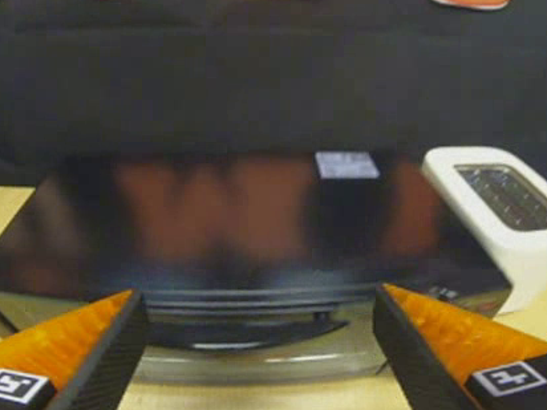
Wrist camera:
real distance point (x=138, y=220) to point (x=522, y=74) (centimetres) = 62.4
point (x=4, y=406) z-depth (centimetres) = 6.9
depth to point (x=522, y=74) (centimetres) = 58.5
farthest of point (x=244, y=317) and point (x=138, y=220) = point (x=138, y=220)
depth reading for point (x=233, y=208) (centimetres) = 30.2
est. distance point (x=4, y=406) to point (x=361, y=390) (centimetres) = 34.9
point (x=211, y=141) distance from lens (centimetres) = 64.2
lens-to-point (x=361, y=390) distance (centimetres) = 35.7
